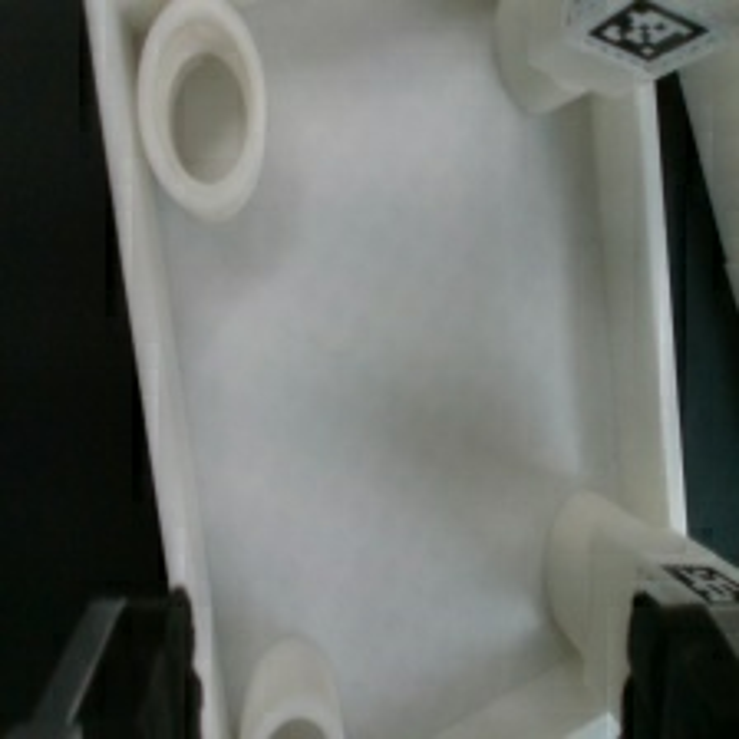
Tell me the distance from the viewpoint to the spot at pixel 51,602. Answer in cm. The camera is 16.1cm from the spot at pixel 51,602.
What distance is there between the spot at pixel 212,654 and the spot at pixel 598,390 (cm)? 14.7cm or so.
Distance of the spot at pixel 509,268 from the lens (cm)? About 18.9cm from the camera.
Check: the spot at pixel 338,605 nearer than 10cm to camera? No.
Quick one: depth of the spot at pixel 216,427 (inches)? It's 6.6in away.
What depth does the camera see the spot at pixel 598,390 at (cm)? That's 19.9cm.
